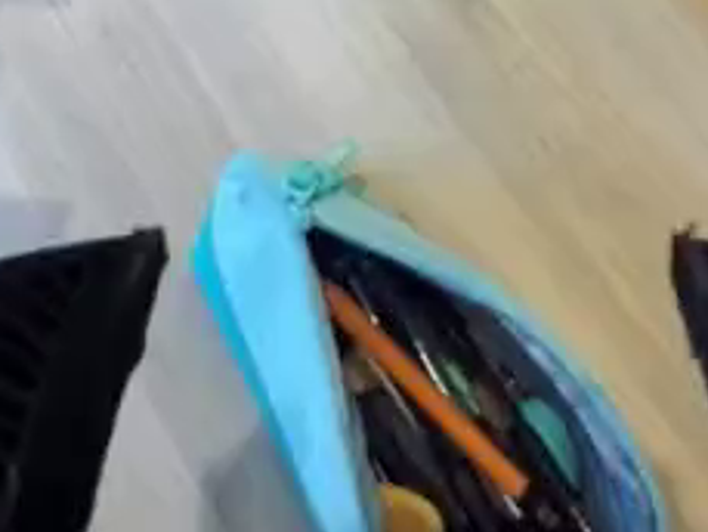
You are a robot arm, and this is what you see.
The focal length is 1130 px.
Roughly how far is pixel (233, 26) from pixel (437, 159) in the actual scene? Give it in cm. Roughly 11.6 cm.
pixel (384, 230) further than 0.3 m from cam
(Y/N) Y
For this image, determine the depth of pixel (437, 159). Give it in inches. 20.3 in from the camera.
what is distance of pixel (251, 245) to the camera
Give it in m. Estimated at 0.452 m.
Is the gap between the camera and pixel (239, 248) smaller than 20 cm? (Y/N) N
